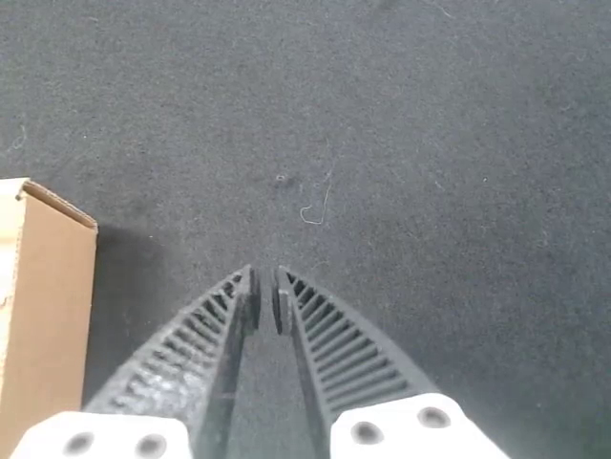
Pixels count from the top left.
In this picture, how far from the camera is the point at (x=468, y=296)?
17.1 cm.
In this picture, how far from the camera is the box near (x=43, y=287)?
15.4 cm.
In this picture, how far from the camera is the point at (x=314, y=211)?
18.9 cm.
In this picture, how far from the camera is the point at (x=549, y=214)?
17.5 cm.
